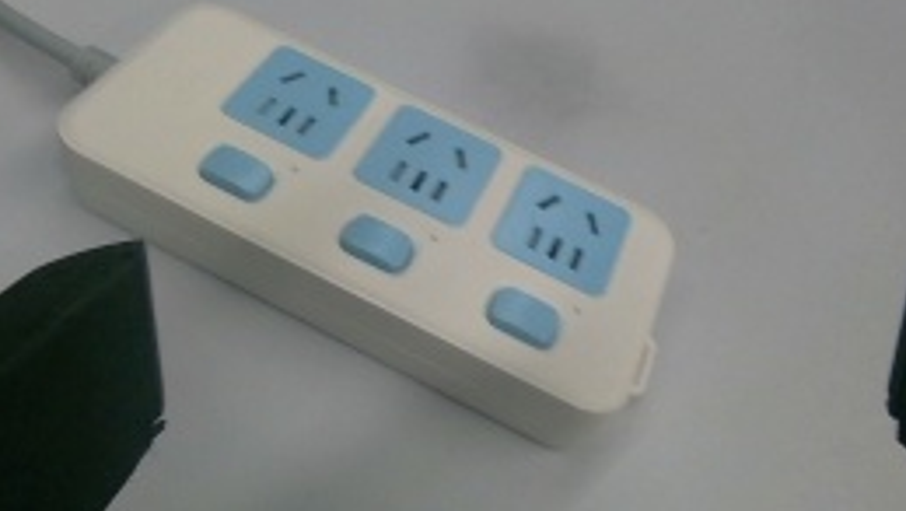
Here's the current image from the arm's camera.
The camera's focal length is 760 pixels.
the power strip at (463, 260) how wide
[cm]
7.1cm.
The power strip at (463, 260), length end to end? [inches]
6.5in.
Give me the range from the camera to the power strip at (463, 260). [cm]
20.0cm.
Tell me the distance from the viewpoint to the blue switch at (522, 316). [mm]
194mm.
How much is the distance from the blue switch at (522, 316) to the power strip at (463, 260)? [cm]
2.1cm.
